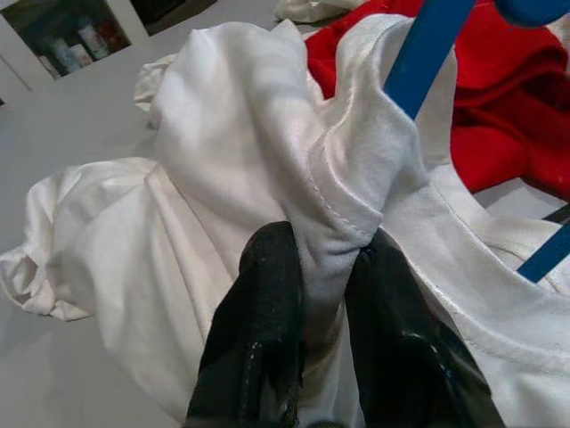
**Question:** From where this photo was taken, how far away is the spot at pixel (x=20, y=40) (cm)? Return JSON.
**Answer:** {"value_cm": 86.9}

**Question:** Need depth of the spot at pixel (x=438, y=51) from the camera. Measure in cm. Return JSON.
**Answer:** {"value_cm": 6.6}

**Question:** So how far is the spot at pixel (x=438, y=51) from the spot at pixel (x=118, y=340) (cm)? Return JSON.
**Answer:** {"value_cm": 16.7}

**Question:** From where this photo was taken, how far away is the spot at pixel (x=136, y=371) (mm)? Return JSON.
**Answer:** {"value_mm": 158}

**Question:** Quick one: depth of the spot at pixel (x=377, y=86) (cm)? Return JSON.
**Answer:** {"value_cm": 6.9}

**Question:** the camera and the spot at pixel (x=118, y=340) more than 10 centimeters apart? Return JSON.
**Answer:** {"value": true}

